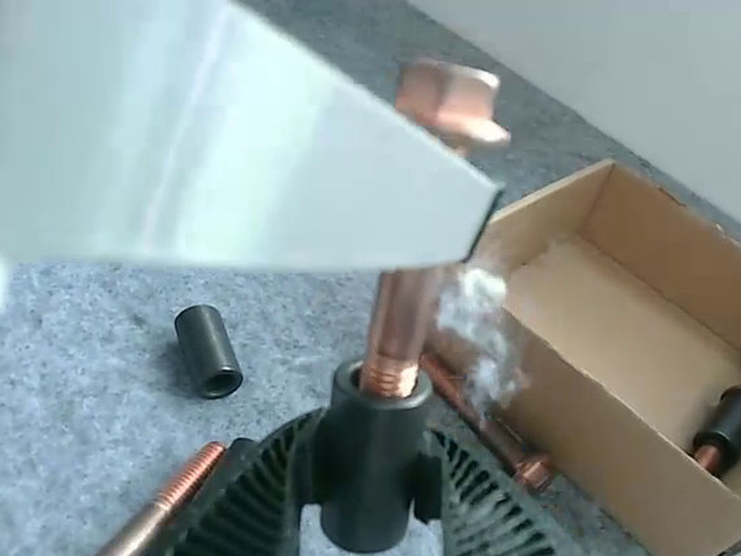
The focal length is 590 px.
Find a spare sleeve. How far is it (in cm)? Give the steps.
Location: (209, 350)
Edges: (190, 306), (223, 396)
Apparent size = √((223 − 190)² + (396 − 306)²) = 96 px
Actual size ≈ 3.8 cm
Depth = focal length × actual size ÷ apparent size = 590 × 3.8 ÷ 96 = 23.4 cm
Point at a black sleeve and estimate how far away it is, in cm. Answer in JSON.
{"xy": [371, 463], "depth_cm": 10.5}
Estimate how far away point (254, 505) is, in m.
0.092
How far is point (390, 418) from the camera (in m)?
0.101
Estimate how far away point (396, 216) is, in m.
0.067
